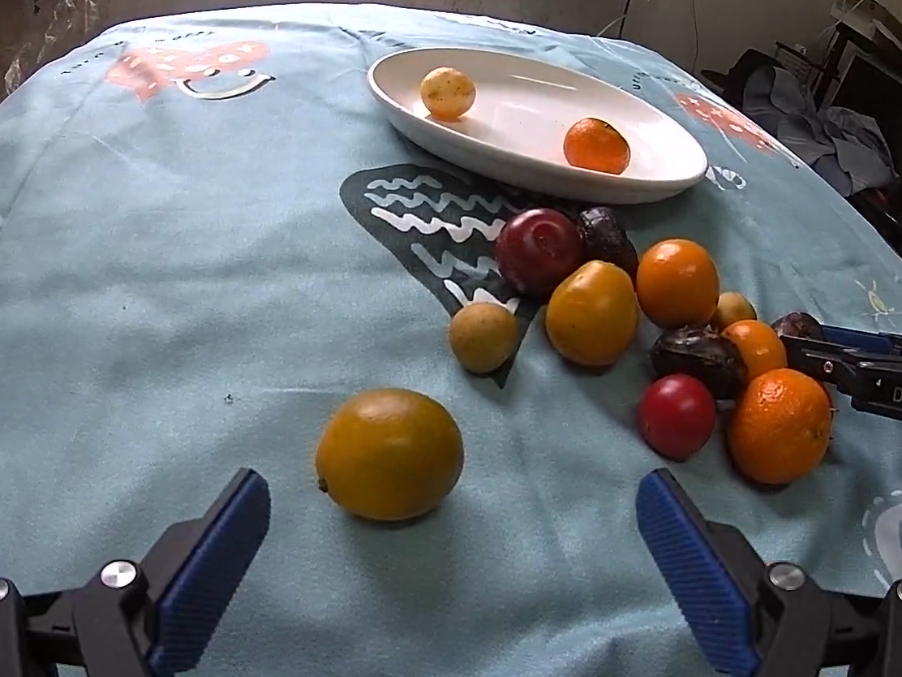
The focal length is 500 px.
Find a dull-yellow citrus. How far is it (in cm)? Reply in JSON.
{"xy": [391, 454], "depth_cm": 12.6}
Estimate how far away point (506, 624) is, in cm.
12.3
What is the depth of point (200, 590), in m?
0.074
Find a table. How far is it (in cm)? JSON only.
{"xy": [127, 275], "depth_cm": 18.1}
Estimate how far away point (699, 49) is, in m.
1.154
